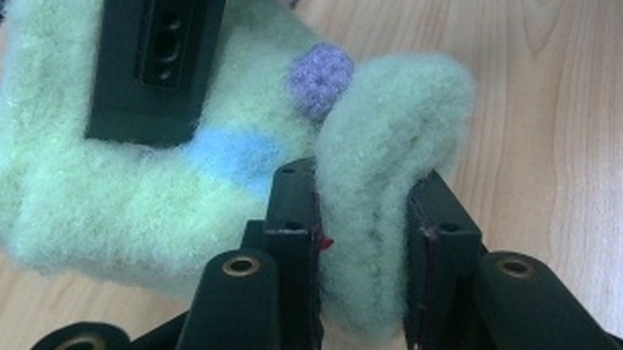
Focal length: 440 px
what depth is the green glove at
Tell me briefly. I'd say 0.085 m.
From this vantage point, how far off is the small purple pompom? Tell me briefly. Around 0.089 m.
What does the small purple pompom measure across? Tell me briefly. The small purple pompom: about 0.012 m.
